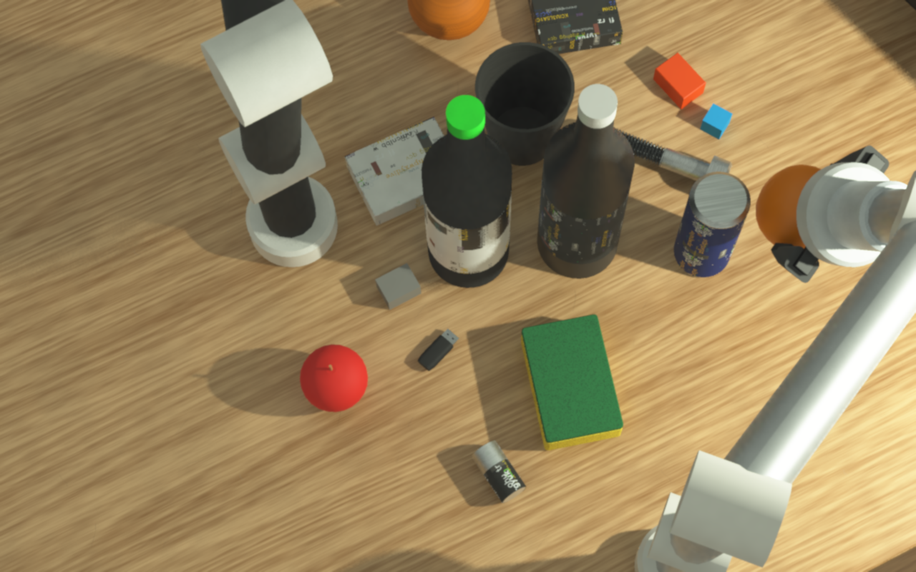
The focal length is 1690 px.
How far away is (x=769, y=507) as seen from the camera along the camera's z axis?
40.61 inches

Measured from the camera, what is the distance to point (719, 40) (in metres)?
1.65

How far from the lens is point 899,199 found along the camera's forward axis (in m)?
1.23

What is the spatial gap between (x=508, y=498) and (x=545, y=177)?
0.954 ft

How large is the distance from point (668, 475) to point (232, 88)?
1.947 ft

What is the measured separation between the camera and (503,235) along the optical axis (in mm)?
1487

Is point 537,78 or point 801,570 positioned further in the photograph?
point 537,78

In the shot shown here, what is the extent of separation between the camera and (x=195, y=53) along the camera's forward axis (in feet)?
5.43

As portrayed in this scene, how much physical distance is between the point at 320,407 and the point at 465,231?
21.3 cm

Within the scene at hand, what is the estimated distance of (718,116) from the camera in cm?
160.1

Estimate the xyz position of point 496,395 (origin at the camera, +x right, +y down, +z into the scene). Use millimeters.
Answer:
(35, 99, 1535)

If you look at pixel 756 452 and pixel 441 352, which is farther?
pixel 441 352

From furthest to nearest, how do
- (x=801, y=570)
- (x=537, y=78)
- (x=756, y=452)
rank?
(x=537, y=78), (x=801, y=570), (x=756, y=452)

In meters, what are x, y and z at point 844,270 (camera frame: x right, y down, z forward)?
(0.359, -0.014, 1.570)

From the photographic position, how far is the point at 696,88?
5.274 feet

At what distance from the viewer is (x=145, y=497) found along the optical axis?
150.8cm

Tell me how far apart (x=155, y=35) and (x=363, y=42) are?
8.10 inches
